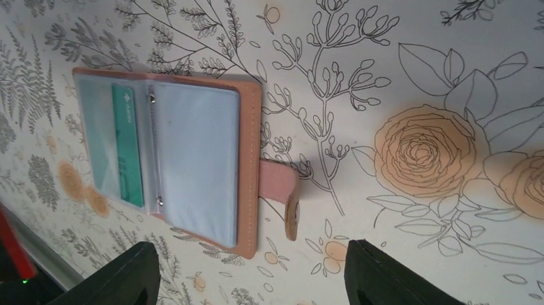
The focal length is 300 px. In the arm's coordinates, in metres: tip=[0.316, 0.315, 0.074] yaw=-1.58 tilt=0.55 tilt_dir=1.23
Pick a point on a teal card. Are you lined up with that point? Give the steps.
Teal card: pixel (123, 106)
Spot straight below the gripper: (323, 188)
Error right in the image: about -0.125 m
Error up in the image: about 0.037 m
Image right, in the arm's axes = (cos(yaw), sin(yaw)) = (cos(-1.58), sin(-1.58)) = (-0.009, -1.000)
Image up, in the arm's axes = (-sin(yaw), cos(yaw)) = (1.000, -0.009)
Move = error right * image right + error up * image up = -0.125 * (-0.009, -1.000) + 0.037 * (1.000, -0.009) = (0.038, 0.125) m
Goal = tip + move = (0.316, 0.315) + (0.038, 0.125) = (0.354, 0.440) m
Distance to move = sqrt(0.038^2 + 0.125^2) = 0.131 m
Lined up (within 0.02 m)? 0.131 >= 0.02, so no
